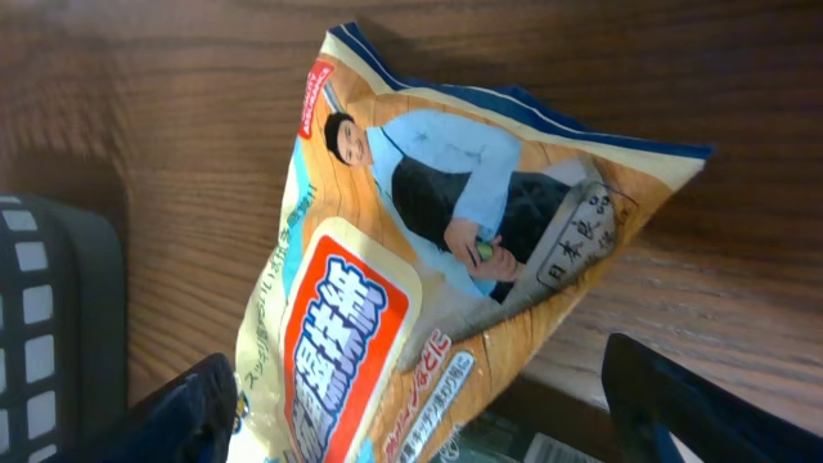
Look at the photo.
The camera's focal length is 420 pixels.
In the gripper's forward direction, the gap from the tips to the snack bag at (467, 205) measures 1.1 in.
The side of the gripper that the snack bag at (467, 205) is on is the right.
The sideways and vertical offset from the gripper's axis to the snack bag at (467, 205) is 0.6 in right and 1.3 in up.
